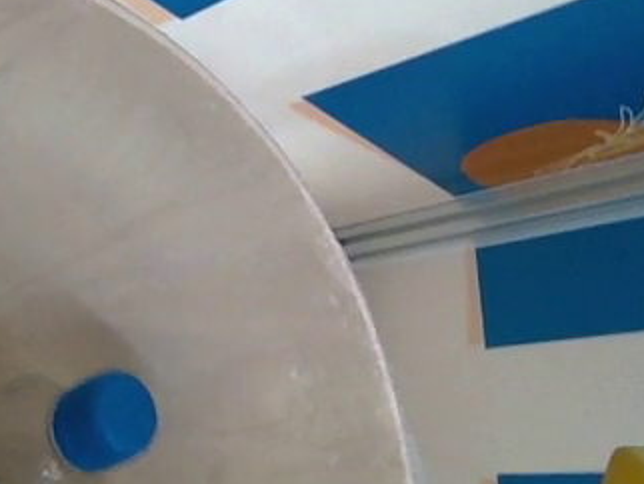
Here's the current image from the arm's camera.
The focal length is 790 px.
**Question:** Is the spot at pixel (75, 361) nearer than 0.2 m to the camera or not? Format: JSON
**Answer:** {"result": false}

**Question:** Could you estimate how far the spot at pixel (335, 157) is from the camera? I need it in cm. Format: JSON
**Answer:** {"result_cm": 66.2}

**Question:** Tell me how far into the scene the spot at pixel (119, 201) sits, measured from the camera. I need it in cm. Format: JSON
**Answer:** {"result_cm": 23.5}

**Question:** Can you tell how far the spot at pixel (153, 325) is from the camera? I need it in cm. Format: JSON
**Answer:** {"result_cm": 26.6}

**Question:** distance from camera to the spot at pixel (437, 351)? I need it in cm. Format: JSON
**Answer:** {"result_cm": 77.6}

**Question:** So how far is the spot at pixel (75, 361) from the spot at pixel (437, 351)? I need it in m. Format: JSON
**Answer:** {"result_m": 0.530}

